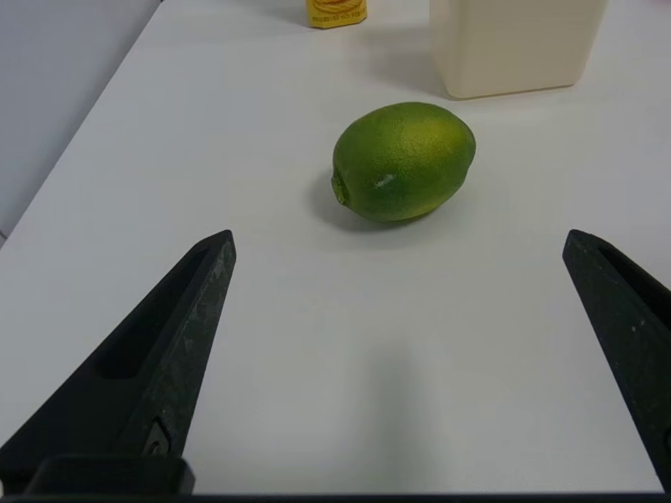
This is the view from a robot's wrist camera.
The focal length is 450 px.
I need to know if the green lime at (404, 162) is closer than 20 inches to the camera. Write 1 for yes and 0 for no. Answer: 1
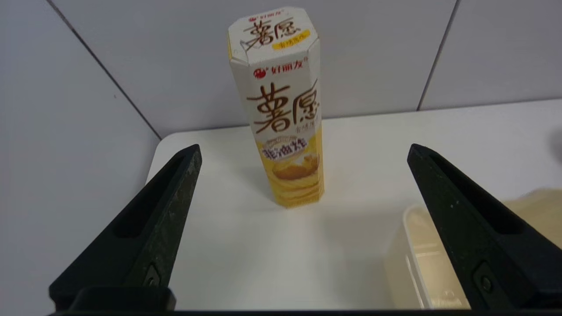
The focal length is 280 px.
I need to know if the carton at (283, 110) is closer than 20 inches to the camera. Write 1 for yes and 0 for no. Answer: 1
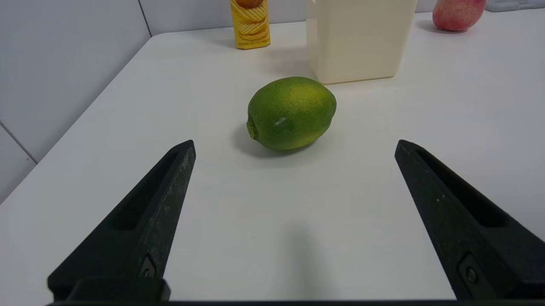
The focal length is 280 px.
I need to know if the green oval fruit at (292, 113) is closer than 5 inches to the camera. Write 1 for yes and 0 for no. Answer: 0
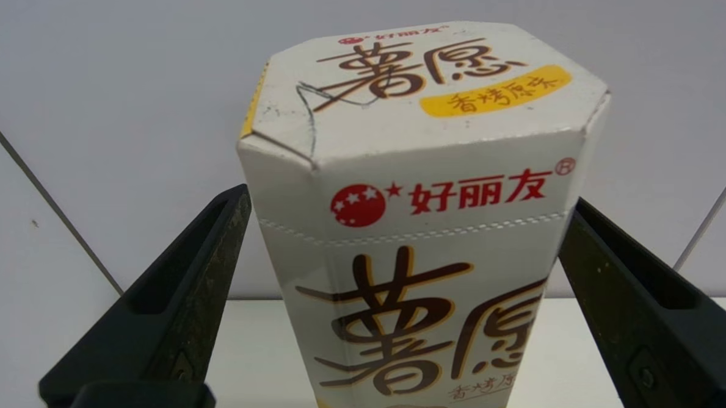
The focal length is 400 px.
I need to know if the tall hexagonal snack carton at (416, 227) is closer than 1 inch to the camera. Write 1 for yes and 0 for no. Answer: 0
